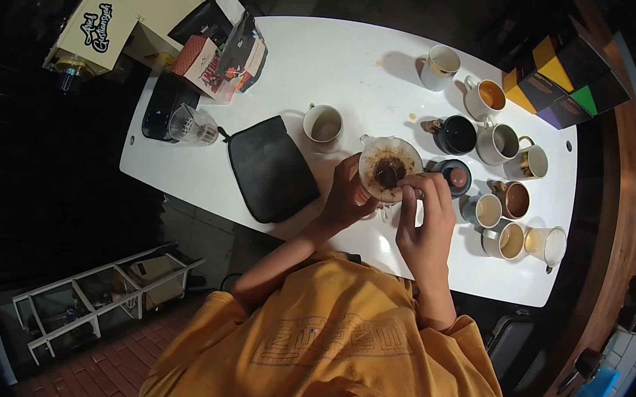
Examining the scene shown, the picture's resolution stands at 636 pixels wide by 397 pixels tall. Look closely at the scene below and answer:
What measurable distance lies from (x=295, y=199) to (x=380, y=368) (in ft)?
1.25

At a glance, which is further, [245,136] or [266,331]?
[245,136]

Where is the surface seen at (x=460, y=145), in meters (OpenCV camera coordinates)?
(0.295, -0.111, 0.416)

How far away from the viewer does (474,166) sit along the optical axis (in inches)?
18.15

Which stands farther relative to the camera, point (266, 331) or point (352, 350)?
point (266, 331)

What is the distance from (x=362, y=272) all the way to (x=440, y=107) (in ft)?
1.33

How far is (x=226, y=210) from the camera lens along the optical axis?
0.54 meters

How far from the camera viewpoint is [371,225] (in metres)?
0.48

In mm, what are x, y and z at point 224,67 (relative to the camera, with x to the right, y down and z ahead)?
(-199, -281, 415)

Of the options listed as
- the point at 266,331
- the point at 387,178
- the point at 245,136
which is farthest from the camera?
the point at 245,136

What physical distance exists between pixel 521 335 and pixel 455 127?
0.76 m

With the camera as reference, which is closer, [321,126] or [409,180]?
[409,180]

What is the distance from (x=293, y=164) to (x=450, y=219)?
356 millimetres

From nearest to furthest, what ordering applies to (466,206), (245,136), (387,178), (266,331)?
(266,331) < (387,178) < (466,206) < (245,136)

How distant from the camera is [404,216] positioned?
0.26 metres

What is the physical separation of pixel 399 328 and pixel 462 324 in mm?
149

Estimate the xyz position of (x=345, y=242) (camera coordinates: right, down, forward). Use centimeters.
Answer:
(5.8, 9.4, 49.3)

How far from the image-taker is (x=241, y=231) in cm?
150.8

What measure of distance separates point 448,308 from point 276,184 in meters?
0.42

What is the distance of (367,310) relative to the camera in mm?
296

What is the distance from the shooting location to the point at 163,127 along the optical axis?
1.769 feet

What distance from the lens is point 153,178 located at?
1.974 feet

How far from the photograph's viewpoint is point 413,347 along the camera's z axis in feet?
0.72
